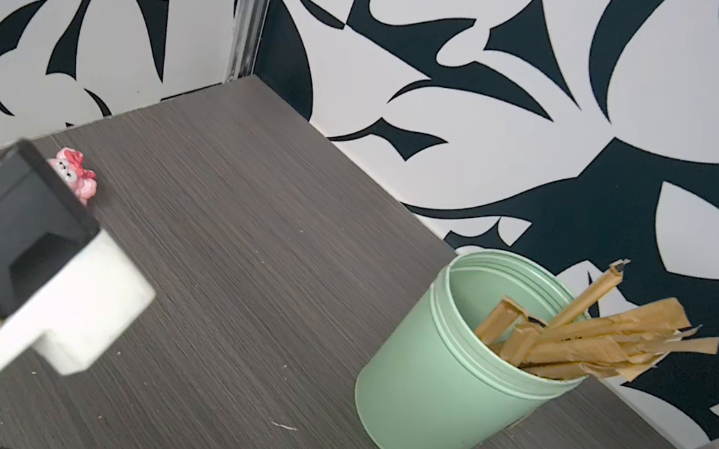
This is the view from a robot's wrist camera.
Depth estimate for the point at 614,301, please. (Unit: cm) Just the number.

59.6

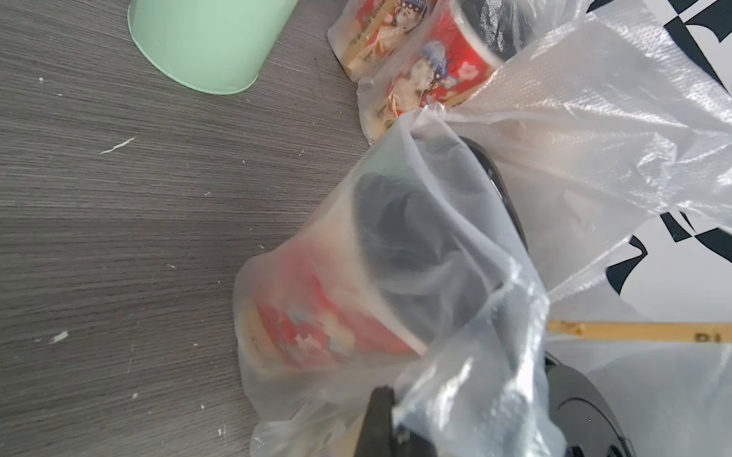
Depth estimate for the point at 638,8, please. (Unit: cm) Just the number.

14.1

